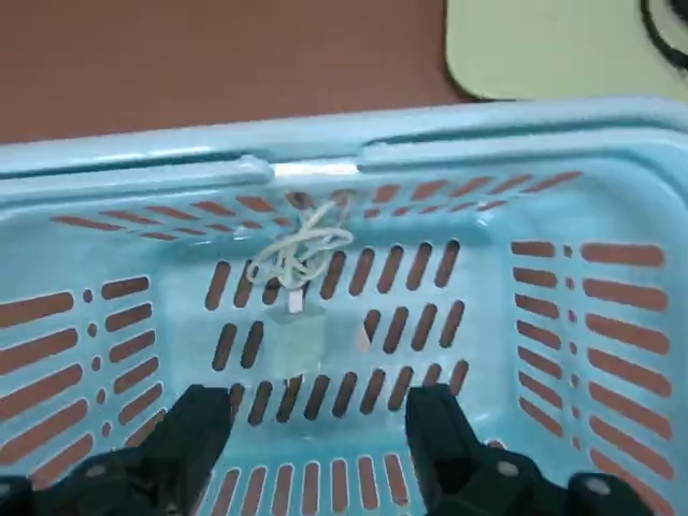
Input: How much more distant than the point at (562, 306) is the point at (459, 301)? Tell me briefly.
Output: by 2.9 inches
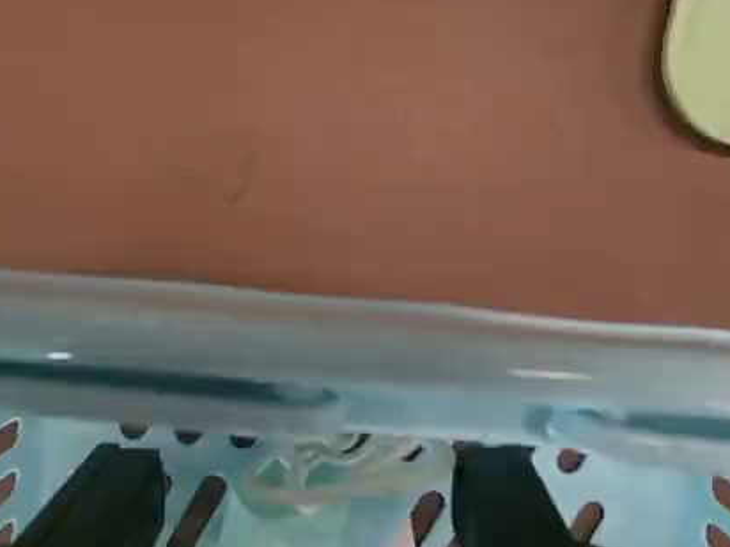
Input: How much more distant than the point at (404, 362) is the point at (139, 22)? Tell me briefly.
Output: by 6.2 inches
